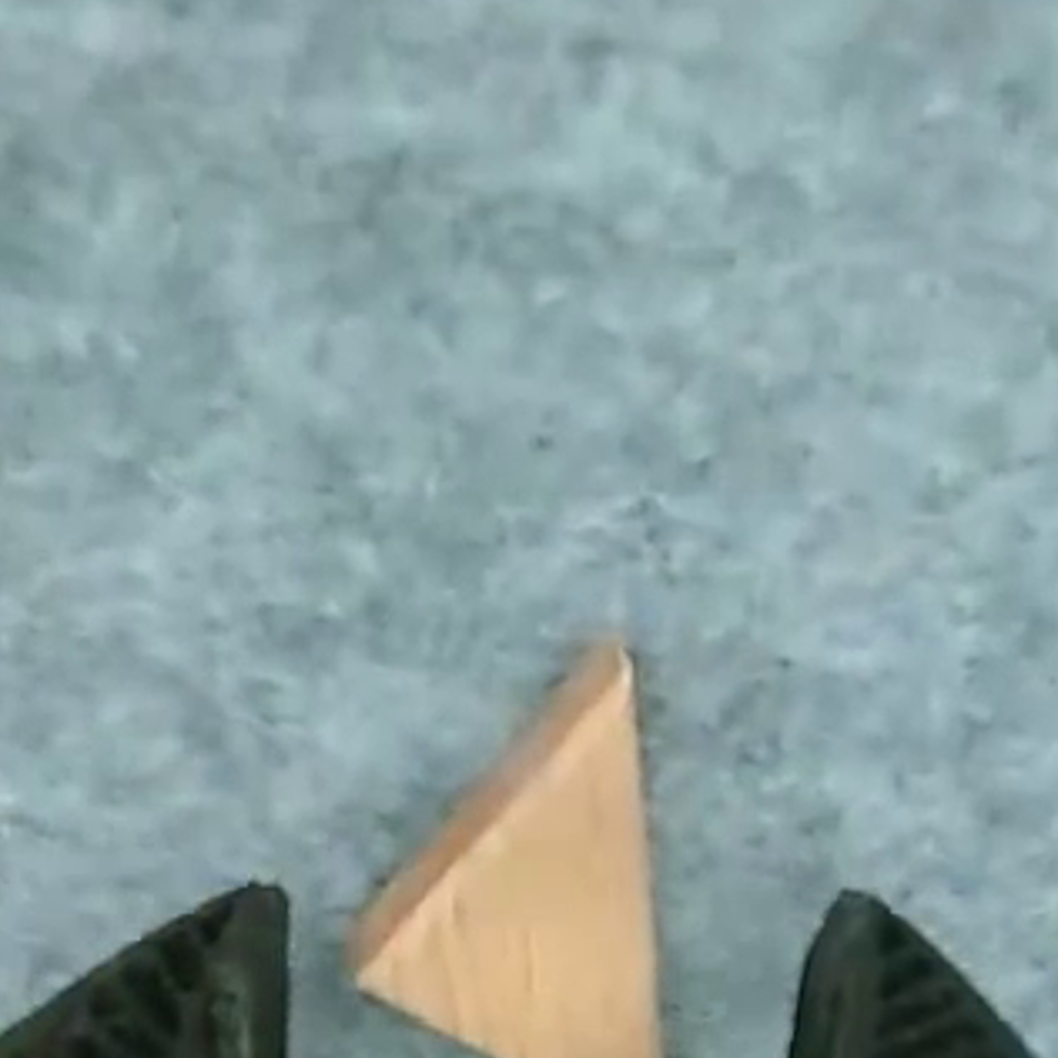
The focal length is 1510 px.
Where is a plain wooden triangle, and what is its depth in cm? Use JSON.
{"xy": [537, 905], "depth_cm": 12.1}
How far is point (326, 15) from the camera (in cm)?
10.1
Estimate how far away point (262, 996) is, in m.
0.115
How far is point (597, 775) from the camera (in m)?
0.115
